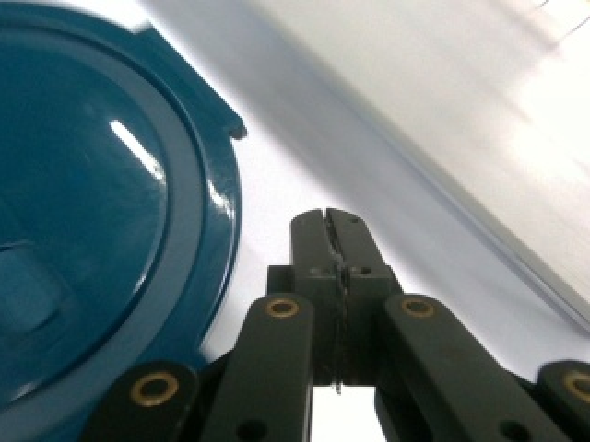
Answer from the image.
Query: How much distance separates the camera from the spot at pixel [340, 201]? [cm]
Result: It's 20.1 centimeters away.
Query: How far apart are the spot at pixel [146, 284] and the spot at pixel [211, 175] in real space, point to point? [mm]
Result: approx 33 millimeters
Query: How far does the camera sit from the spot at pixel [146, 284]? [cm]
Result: Estimated at 10.2 centimeters.
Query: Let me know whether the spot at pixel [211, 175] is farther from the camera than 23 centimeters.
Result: no
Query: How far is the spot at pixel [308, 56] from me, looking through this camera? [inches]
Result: Its depth is about 8.5 inches.
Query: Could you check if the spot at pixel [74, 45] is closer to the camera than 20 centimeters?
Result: yes
